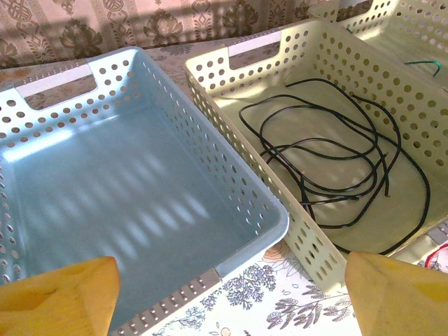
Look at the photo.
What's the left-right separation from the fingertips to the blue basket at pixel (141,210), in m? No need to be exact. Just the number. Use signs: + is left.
0.09
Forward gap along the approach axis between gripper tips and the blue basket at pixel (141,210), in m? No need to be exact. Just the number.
0.17
